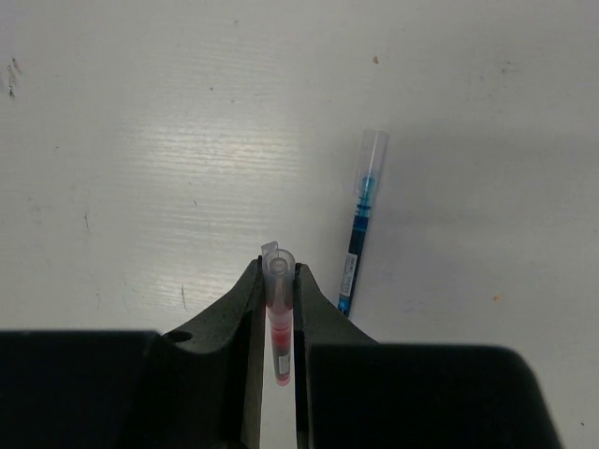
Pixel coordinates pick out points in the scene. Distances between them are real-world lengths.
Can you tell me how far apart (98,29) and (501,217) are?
292 mm

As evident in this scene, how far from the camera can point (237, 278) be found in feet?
0.851

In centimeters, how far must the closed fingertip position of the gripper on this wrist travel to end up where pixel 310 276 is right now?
2.8

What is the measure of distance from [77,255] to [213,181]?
115mm

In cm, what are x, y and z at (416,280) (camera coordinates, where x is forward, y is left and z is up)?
(25.4, -8.3, -3.7)

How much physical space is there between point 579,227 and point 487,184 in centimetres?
7.0

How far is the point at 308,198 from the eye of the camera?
0.248m

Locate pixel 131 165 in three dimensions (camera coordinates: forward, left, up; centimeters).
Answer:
(24.9, 11.4, 4.2)

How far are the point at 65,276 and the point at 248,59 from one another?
0.201m

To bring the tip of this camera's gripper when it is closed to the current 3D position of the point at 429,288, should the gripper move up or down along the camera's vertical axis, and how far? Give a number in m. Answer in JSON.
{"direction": "down", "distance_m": 0.025}

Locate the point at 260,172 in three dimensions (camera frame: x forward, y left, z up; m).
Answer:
(0.246, 0.025, 0.036)

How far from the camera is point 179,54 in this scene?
0.771ft

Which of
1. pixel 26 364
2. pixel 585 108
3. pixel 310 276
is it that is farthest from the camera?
pixel 585 108

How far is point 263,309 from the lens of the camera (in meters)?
0.120

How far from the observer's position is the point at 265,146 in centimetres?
24.3

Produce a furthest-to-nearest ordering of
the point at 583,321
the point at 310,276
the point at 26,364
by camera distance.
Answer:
the point at 583,321
the point at 310,276
the point at 26,364

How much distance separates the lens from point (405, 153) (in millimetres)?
240

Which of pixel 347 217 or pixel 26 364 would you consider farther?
pixel 347 217

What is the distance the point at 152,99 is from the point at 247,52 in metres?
0.070

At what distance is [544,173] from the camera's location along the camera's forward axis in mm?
238

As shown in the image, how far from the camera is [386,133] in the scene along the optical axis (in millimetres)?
238

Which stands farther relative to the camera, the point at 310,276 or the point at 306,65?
the point at 306,65

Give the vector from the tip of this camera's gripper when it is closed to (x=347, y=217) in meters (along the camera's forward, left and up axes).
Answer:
(0.099, -0.039, 0.024)

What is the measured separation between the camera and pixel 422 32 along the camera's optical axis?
0.227 metres

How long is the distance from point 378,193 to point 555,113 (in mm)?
122

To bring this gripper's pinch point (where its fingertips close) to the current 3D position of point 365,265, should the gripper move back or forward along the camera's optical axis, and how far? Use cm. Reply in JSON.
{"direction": "forward", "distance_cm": 10.5}

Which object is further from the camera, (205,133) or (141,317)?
(141,317)
